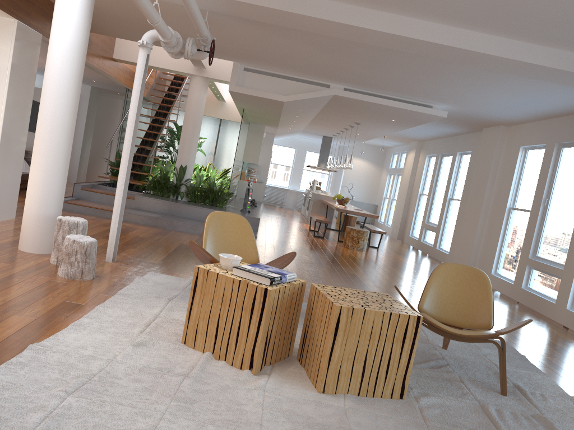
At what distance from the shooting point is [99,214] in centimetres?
761

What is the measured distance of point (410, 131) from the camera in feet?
38.0

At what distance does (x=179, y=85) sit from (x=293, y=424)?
10.6 meters

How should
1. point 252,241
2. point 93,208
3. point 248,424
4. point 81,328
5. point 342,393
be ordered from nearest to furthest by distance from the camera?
1. point 248,424
2. point 342,393
3. point 81,328
4. point 252,241
5. point 93,208

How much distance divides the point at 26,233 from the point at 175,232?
2.92m

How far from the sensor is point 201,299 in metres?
3.05

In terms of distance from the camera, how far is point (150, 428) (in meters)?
2.11

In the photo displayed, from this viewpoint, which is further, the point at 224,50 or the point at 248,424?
the point at 224,50

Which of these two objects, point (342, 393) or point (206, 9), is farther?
point (206, 9)

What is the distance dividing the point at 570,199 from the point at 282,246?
4.24 meters

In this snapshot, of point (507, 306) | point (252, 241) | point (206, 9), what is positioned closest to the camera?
point (252, 241)

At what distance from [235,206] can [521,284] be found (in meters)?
5.16

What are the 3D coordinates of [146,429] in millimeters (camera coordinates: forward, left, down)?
(2095, 594, 906)

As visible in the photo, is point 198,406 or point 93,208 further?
point 93,208

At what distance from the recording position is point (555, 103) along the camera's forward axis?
6.30 m

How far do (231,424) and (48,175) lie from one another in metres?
3.34

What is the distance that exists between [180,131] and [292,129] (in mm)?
3289

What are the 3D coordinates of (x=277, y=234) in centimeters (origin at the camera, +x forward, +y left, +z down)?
(965, 19, 38)

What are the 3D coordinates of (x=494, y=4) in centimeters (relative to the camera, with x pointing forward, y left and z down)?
(391, -164, -166)

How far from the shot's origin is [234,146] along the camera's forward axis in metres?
13.1

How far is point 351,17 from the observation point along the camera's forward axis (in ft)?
14.8

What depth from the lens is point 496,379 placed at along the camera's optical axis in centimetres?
362

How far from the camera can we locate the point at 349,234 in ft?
31.3
